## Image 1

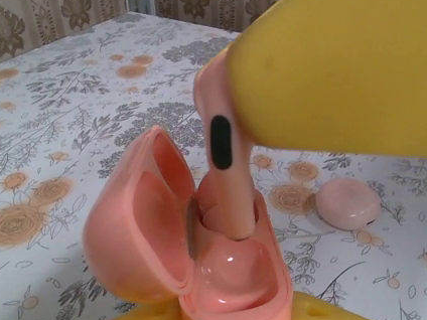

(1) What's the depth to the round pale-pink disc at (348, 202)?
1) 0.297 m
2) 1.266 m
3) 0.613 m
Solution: 1
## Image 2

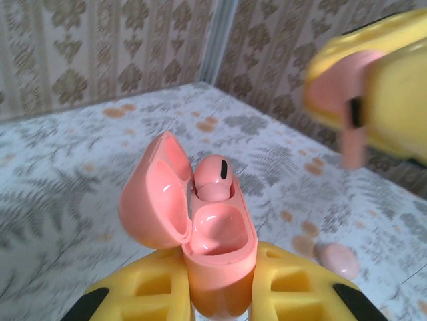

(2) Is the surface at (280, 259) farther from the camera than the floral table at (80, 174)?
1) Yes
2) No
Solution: 2
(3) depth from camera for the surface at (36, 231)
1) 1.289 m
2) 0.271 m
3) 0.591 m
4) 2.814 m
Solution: 2
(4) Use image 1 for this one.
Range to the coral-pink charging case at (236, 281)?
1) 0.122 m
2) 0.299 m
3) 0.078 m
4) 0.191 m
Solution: 3
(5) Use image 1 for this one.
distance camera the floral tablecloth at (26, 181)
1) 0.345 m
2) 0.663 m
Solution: 1
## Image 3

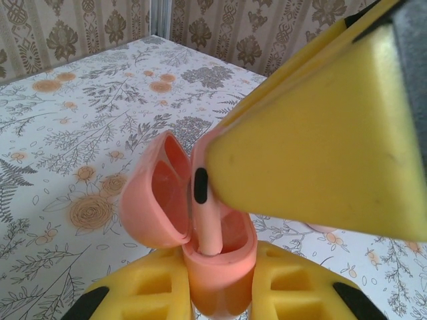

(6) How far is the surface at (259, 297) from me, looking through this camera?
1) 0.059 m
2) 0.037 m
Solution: 1
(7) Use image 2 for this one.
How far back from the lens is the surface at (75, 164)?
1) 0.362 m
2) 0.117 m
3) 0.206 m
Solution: 1
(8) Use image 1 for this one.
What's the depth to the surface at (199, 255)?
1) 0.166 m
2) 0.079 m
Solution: 2
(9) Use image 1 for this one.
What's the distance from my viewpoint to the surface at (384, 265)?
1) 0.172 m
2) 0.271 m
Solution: 2
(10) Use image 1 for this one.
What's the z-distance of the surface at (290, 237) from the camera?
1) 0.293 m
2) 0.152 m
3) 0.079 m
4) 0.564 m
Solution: 1
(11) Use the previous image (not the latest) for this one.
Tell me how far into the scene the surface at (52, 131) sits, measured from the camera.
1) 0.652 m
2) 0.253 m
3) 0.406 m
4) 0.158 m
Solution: 3
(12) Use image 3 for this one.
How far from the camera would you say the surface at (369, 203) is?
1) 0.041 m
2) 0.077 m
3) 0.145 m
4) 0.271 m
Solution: 1
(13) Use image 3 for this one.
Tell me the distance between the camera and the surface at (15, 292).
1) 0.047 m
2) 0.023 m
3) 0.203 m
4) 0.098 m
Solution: 3
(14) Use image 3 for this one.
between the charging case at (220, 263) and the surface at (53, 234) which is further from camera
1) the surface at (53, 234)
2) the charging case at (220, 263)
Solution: 1
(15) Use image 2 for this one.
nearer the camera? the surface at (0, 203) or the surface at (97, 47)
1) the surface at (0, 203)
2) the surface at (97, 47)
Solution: 1
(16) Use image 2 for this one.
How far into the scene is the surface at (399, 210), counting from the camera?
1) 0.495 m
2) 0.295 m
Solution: 1
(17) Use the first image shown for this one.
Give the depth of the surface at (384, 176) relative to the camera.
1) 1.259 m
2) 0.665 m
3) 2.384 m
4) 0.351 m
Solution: 4
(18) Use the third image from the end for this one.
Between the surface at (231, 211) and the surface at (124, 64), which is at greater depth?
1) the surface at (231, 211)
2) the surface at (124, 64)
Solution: 2
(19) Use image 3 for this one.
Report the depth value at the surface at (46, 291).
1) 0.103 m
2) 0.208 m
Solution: 2
